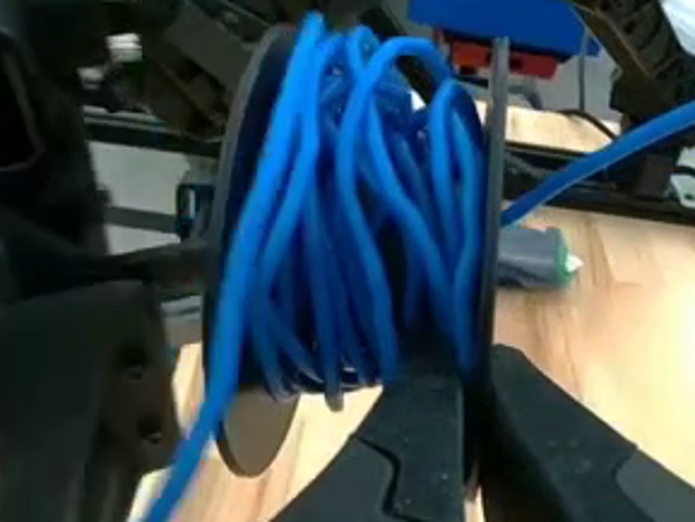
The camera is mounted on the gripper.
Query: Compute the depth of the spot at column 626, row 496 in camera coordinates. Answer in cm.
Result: 6.3 centimeters
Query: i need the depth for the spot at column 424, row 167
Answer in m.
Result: 0.118 meters
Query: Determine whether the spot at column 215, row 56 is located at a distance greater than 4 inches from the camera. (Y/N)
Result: Y
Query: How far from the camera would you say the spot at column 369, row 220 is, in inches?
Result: 4.6 inches
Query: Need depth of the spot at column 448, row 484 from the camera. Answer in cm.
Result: 6.5 centimeters
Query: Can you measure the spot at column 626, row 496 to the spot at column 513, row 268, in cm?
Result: 53.2 centimeters
